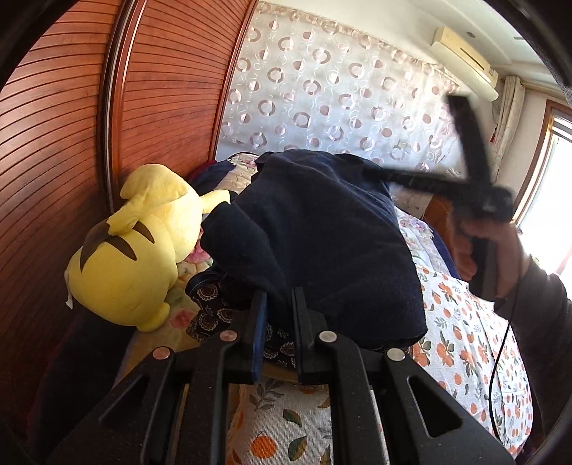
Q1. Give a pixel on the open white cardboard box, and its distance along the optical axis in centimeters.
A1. I can't answer that: there isn't an open white cardboard box in the photo.

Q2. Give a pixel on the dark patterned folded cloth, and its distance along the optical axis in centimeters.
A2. (x=215, y=315), 13.6 cm

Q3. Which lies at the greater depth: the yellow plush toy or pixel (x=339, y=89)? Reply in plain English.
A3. Probably pixel (x=339, y=89).

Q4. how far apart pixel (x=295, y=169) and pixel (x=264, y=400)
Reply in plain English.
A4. 19.8 cm

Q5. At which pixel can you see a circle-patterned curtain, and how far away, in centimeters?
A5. (x=340, y=97), 155.8 cm

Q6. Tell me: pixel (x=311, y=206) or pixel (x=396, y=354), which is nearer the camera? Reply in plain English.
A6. pixel (x=396, y=354)

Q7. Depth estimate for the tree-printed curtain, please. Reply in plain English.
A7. This image doesn't seem to have a tree-printed curtain in it.

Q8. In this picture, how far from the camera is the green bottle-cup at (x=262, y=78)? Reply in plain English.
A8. I don't see the green bottle-cup anywhere in the frame.

